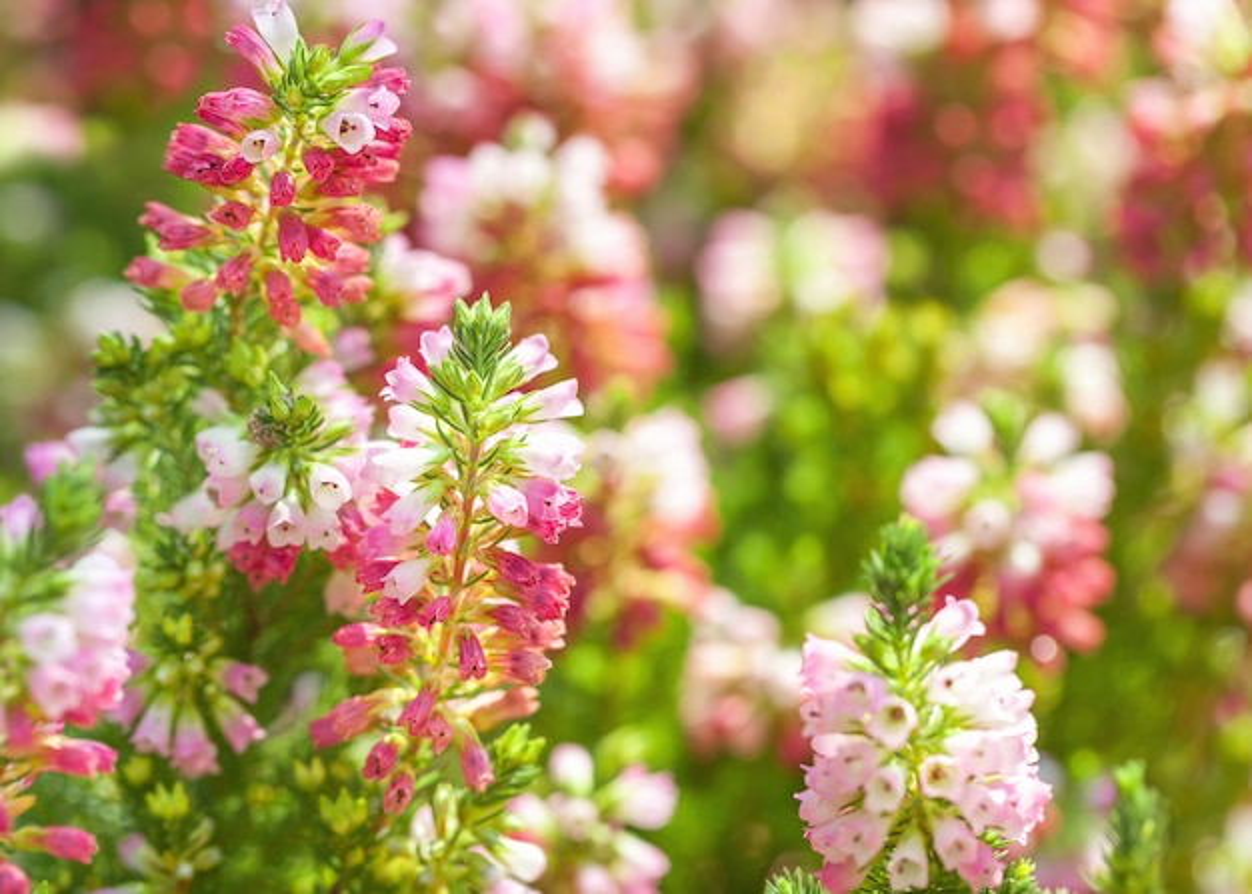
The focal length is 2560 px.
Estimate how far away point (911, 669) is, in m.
0.40
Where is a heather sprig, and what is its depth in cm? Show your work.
Pixel: (457, 555)
Opposite edges: (405, 811), (505, 307)
Apparent size = sqrt((505 - 405)^2 + (811 - 307)^2) = 514 px
Actual size: about 8.0 cm
Depth = focal length * actual size / apparent size = 2560 * 8.0 / 514 = 39.8 cm
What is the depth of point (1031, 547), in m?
0.52
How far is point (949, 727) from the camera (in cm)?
39.5
